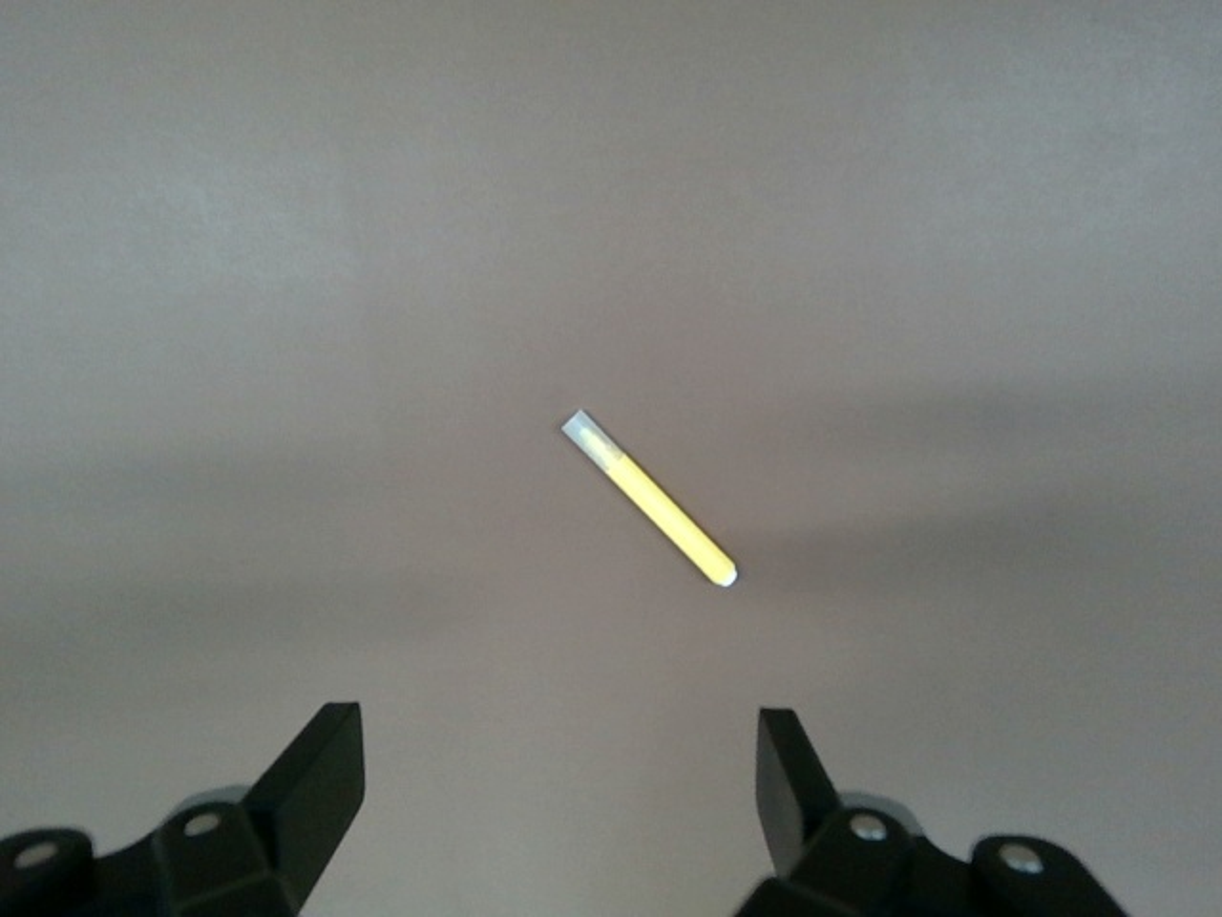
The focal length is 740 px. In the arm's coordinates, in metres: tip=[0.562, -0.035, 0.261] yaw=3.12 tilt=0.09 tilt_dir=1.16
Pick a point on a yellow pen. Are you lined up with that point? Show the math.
Yellow pen: pixel (650, 503)
Spot straight below the gripper: (607, 475)
Error right in the picture ≈ 0.023 m
Error up in the picture ≈ -0.015 m
Picture right, in the arm's axes = (cos(yaw), sin(yaw)) = (cos(3.12), sin(3.12)) = (-1.000, 0.022)
Picture up, in the arm's axes = (-sin(yaw), cos(yaw)) = (-0.022, -1.000)
Move = error right × picture right + error up × picture up = 0.023 × (-1.000, 0.022) + (-0.015) × (-0.022, -1.000) = (-0.023, 0.016) m
New position = tip + move = (0.562, -0.035) + (-0.023, 0.016) = (0.539, -0.019) m
Length of the move = √((-0.023)² + 0.016²) = 0.028 m
Lined up (within 0.02 m)? 0.028 ≥ 0.02, so no
